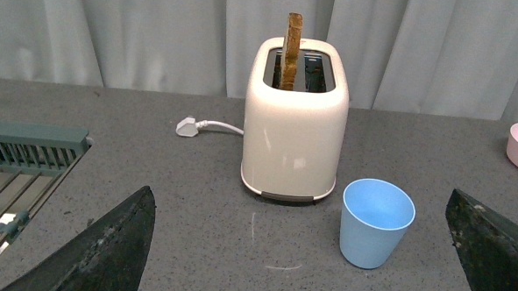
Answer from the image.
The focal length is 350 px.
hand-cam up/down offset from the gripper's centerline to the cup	22.6 centimeters down
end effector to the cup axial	24.8 centimeters
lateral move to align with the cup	13.0 centimeters to the right
